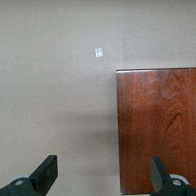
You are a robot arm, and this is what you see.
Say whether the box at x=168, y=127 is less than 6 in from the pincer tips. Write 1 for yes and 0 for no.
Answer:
0
